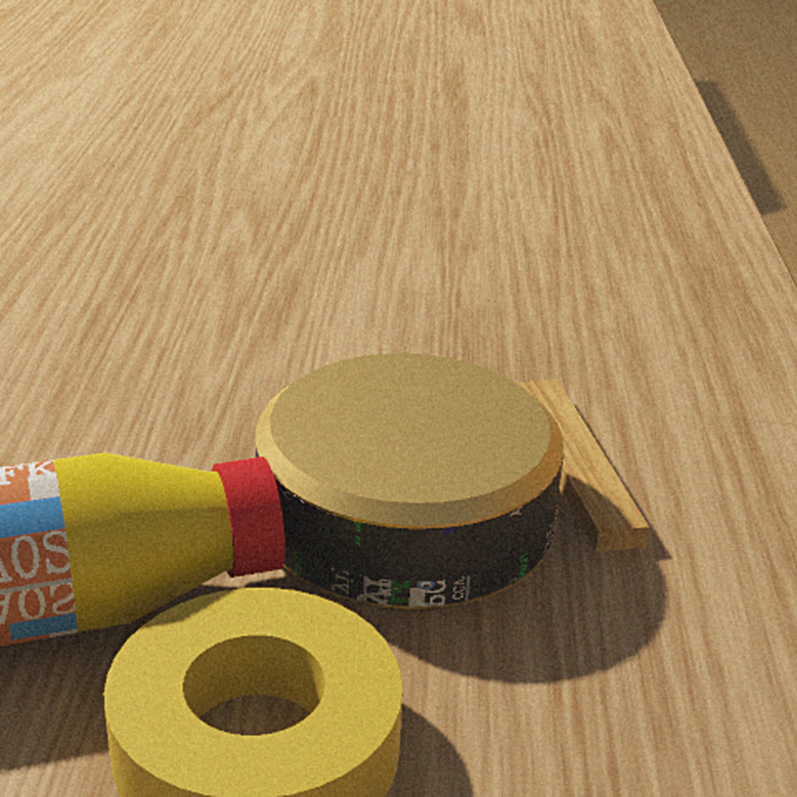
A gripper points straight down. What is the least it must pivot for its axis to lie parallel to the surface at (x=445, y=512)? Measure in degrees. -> approximately 45°
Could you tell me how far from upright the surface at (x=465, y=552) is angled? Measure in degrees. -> approximately 0°
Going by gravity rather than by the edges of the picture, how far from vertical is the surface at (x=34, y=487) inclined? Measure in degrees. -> approximately 81°
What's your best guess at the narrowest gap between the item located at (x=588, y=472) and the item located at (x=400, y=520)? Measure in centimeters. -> approximately 0.8 cm
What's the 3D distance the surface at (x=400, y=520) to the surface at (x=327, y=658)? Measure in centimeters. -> approximately 4.2 cm
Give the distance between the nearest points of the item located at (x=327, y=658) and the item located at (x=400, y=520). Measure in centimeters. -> approximately 1.8 cm
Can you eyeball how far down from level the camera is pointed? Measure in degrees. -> approximately 31°
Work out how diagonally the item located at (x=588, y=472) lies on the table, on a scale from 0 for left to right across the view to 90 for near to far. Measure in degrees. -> approximately 78°
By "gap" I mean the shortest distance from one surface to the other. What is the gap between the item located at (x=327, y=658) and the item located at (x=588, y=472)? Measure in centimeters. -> approximately 8.4 cm
